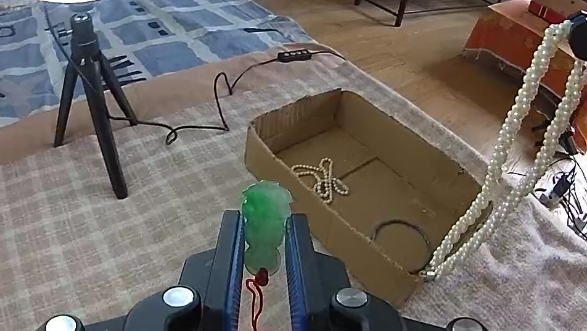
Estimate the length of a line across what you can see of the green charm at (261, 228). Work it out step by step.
Actual size ≈ 3.1 cm
Edge pixels: (254, 273), (270, 182)
Apparent size = √((270 − 254)² + (273 − 182)²) = 92 px
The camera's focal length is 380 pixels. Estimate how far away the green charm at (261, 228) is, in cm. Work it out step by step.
Depth = focal length × actual size / apparent size = 380 × 3.1 / 92 = 12.8 cm
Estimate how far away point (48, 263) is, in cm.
32.2
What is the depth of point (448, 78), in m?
1.48
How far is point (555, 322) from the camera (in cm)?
29.8
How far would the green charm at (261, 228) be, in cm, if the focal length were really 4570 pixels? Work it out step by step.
Depth = focal length × actual size / apparent size = 4570 × 3.1 / 92 = 154.0 cm
